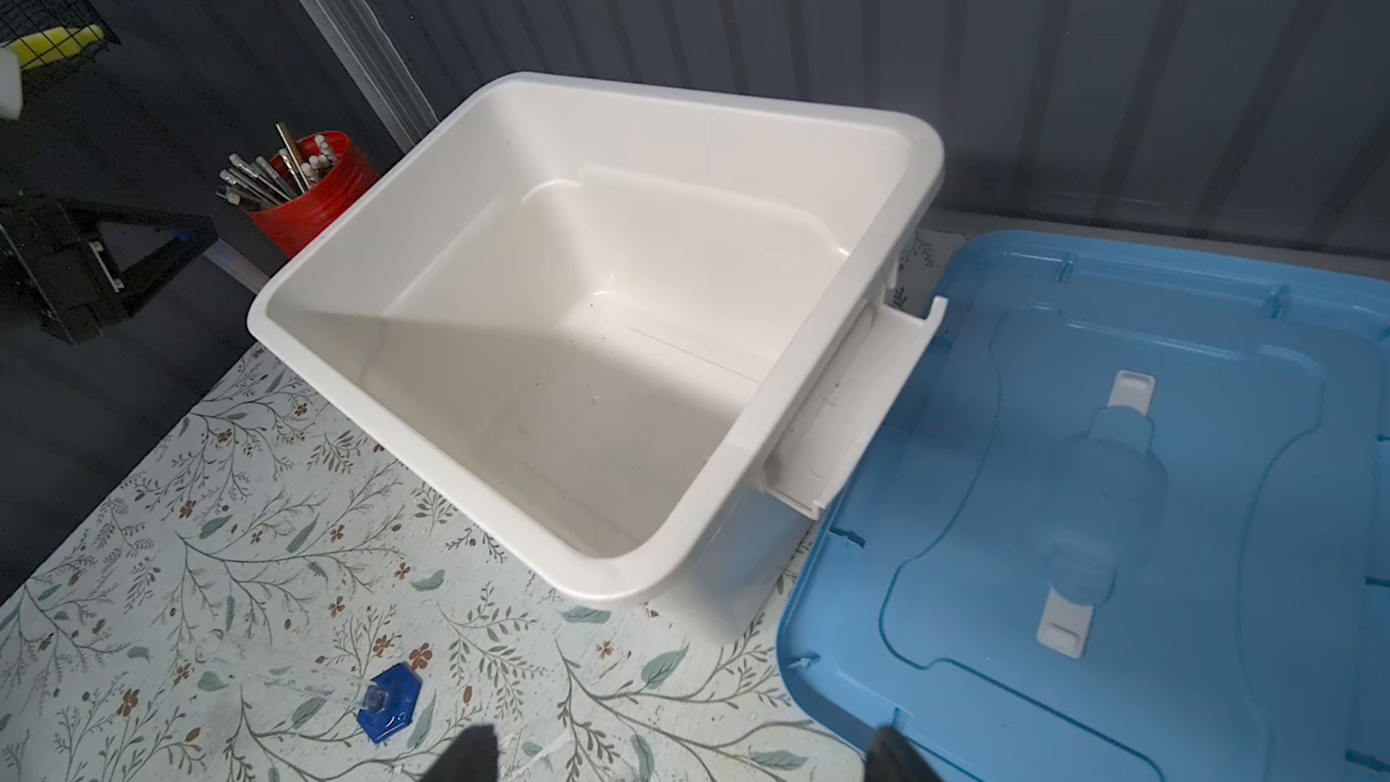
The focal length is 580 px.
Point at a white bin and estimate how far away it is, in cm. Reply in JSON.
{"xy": [592, 317], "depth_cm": 50.4}
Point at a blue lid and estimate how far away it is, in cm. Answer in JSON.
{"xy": [1164, 456], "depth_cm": 30.7}
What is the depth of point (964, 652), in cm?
28.7
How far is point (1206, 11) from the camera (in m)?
0.311
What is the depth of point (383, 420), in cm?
25.0
